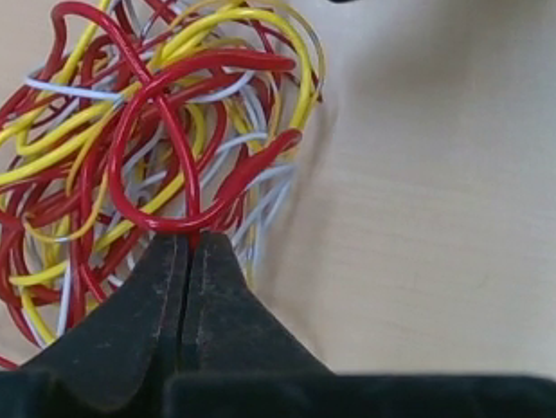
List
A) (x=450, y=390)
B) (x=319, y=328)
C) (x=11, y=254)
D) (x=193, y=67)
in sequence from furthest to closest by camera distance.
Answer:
(x=319, y=328), (x=11, y=254), (x=193, y=67), (x=450, y=390)

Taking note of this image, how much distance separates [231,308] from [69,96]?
0.389 feet

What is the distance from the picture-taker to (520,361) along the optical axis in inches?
8.52

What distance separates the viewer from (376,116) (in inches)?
8.68

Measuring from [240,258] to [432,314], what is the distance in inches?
2.39

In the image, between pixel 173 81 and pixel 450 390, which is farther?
pixel 173 81

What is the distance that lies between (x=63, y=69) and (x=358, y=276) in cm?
10.8

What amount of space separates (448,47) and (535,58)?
0.025m

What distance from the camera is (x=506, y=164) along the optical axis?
21.6 cm

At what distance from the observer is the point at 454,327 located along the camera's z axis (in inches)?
8.61

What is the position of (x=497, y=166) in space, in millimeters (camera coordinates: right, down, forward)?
(66, -13, 217)

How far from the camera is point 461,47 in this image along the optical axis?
0.713ft

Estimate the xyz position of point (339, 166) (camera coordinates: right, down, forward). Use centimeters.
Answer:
(1.9, -1.3, 22.2)

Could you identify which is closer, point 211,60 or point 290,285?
point 211,60

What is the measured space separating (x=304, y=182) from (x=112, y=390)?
15.9cm

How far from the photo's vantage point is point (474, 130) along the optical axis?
217mm

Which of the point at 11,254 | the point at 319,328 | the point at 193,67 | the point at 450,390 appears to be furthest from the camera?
the point at 319,328

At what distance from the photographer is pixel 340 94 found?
22.2 cm

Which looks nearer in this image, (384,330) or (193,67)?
(193,67)

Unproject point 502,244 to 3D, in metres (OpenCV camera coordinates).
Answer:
(0.067, 0.010, 0.217)

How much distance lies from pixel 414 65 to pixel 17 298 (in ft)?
0.460

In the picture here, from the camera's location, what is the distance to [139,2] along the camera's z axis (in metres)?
0.219

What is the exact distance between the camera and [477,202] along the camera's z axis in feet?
0.713
